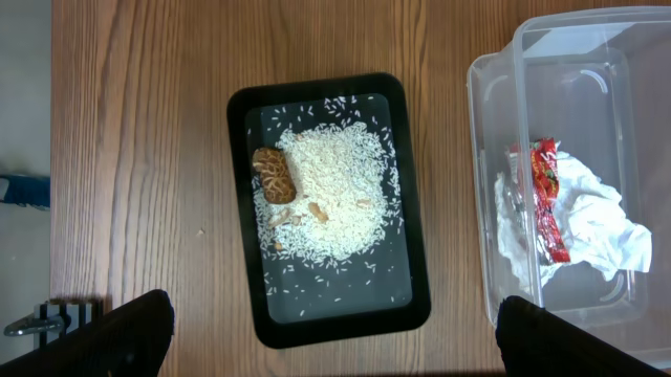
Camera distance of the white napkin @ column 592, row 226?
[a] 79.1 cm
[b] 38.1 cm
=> b
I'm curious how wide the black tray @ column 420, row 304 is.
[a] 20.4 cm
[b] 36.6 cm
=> a
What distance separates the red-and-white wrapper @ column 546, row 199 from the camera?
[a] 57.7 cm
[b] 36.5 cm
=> b
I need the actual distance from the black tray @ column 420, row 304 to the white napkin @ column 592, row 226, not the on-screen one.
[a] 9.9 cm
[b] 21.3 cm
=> b
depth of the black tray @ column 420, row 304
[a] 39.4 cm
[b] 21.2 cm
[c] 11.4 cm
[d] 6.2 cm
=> a
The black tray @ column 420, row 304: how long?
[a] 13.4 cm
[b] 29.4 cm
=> b
